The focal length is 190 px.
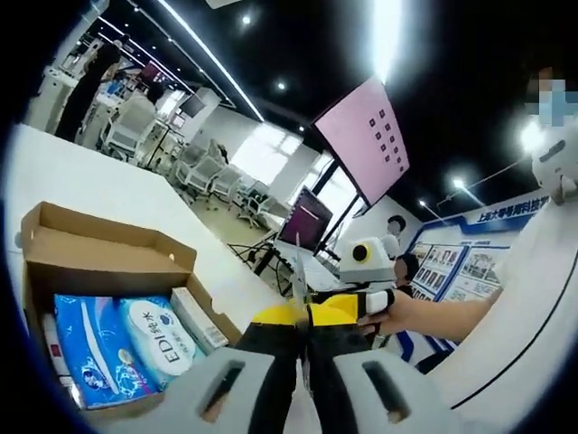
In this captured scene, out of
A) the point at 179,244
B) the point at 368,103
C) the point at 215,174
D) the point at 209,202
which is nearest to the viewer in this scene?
the point at 179,244

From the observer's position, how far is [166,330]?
6.49 inches

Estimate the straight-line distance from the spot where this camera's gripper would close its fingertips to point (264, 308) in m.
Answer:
0.41

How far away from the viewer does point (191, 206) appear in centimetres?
280.8

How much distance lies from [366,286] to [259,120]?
5889 millimetres

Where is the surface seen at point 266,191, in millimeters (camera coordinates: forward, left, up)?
(4540, 813, 692)

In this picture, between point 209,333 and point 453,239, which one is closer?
point 209,333

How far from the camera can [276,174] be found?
494.3 centimetres

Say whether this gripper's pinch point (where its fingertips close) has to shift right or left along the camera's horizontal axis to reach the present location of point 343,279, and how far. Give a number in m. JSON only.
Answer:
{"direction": "right", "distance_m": 0.064}

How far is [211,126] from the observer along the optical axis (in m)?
5.21

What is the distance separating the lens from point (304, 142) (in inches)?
197.17

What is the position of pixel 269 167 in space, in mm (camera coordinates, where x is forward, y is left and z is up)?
(4980, 834, 1406)

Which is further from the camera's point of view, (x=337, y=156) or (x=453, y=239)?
(x=453, y=239)

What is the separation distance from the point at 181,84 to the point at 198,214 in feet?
16.88

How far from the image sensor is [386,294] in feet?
0.62

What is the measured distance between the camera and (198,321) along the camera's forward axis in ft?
0.72

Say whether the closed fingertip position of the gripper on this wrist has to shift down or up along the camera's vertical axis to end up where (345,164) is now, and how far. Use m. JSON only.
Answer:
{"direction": "up", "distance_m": 0.275}

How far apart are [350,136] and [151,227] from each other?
0.74 m

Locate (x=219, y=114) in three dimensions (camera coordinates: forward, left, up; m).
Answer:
(5.245, 2.720, 3.516)

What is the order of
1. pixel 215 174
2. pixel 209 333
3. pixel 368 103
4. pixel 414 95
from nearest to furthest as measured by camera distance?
pixel 209 333 < pixel 368 103 < pixel 414 95 < pixel 215 174

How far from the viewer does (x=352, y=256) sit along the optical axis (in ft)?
0.84

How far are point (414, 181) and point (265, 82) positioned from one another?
12.680ft

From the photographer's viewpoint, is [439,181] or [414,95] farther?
[439,181]

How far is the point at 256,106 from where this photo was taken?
4495 mm

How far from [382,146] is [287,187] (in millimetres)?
4204

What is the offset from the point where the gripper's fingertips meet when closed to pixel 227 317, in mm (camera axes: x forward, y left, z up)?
(114, 105, -93)

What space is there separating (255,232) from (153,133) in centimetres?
364.3
